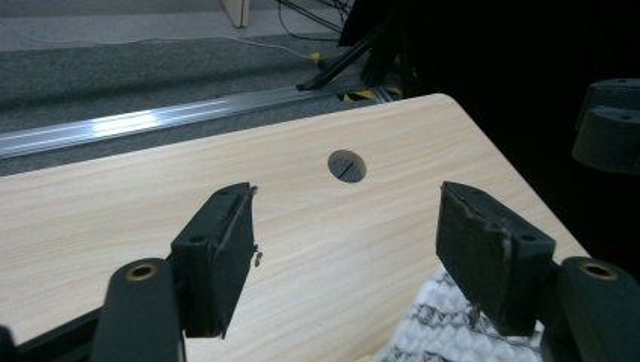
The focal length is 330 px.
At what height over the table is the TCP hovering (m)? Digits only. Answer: 0.211
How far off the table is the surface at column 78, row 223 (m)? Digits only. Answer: 0.000
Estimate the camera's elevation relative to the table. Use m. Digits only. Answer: 0.304
